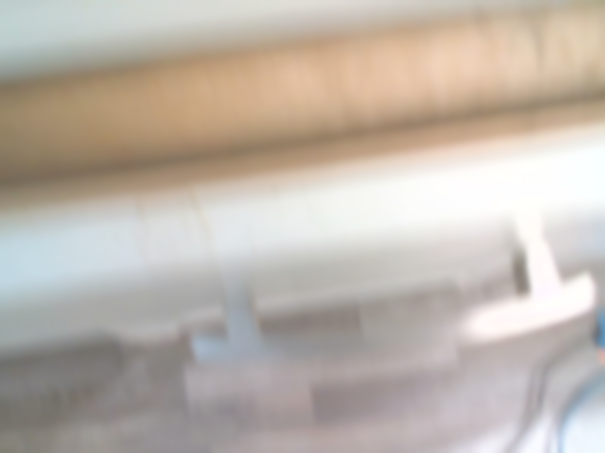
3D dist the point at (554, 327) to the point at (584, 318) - 5.1 centimetres
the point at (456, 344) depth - 91.8 centimetres
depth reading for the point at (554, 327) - 93.4 centimetres
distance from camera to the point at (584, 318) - 93.5 centimetres
